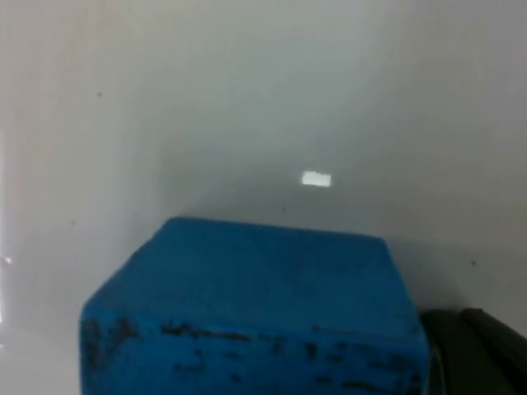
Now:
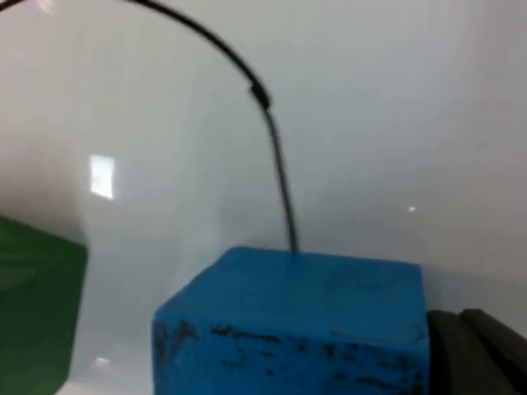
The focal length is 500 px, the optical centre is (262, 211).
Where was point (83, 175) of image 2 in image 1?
out of view
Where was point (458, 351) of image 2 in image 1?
on the gripper
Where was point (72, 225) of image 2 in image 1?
out of view
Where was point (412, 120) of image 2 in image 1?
[32, 68]
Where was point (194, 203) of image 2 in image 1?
out of view
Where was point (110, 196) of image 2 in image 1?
out of view
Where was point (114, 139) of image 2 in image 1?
out of view
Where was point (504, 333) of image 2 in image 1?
on the gripper
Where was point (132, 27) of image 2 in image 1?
out of view
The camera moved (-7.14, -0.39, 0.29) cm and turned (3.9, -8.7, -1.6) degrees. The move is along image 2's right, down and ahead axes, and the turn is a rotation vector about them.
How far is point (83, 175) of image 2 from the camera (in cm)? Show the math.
In image 1: out of view, so can't triangulate
Depth ≈ 15.3 cm
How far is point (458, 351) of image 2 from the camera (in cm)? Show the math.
In image 1: it moves with the camera, so can't triangulate
Depth ≈ 9.6 cm
